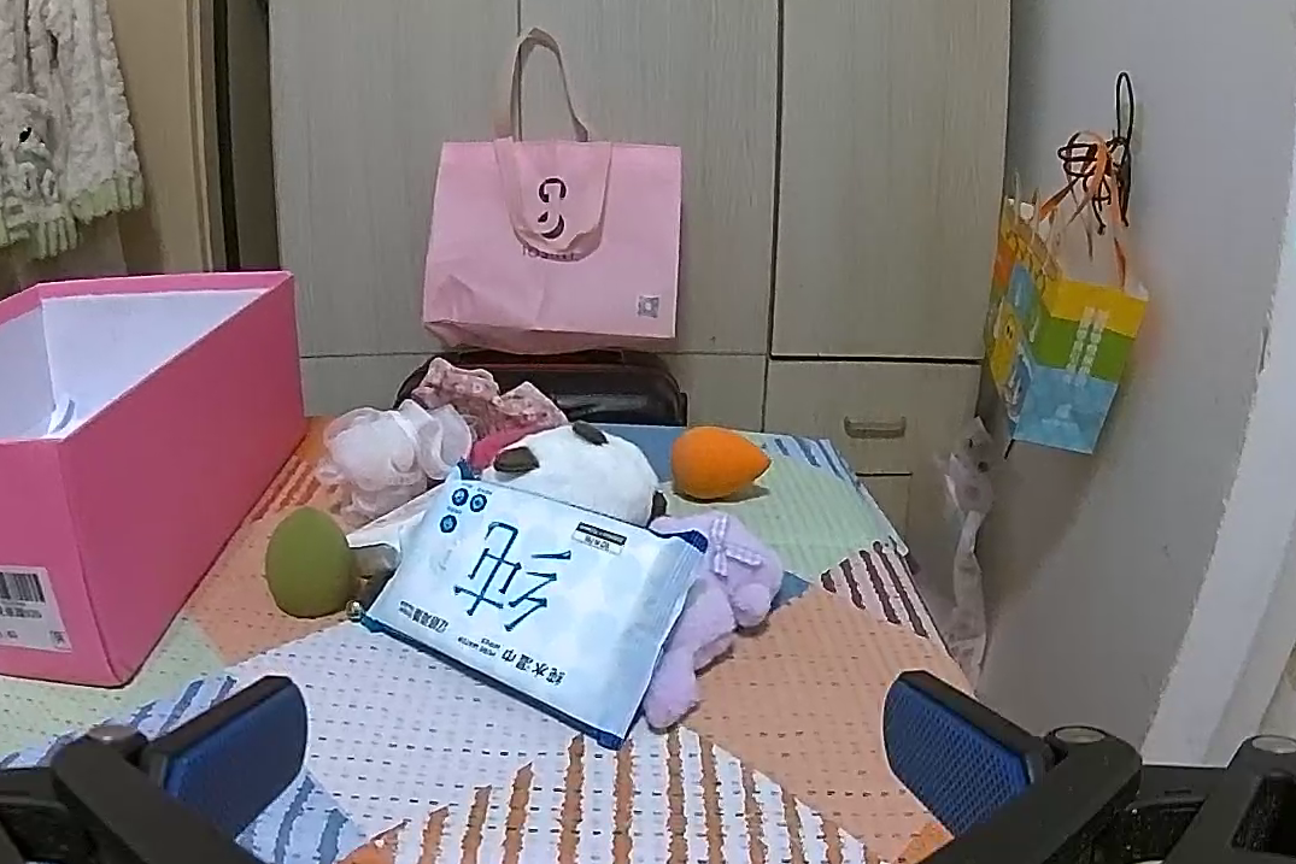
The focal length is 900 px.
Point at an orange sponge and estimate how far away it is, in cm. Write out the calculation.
Pixel: (715, 465)
Endpoints: (670, 463), (768, 463)
Apparent size = 768 - 670 = 98 px
Actual size ≈ 5.4 cm
Depth = focal length * actual size / apparent size = 900 * 5.4 / 98 = 49.6 cm
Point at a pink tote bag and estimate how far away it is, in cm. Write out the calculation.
Pixel: (555, 242)
Endpoints: (435, 185), (680, 199)
Apparent size = sqrt((680 - 435)^2 + (199 - 185)^2) = 245 px
Actual size ≈ 31.6 cm
Depth = focal length * actual size / apparent size = 900 * 31.6 / 245 = 116.1 cm
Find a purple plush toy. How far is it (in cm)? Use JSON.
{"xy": [736, 585], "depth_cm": 37.7}
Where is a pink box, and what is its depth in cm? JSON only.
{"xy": [33, 481], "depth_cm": 28.7}
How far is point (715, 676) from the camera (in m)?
0.353
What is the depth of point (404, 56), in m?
1.110
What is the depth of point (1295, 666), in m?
0.693
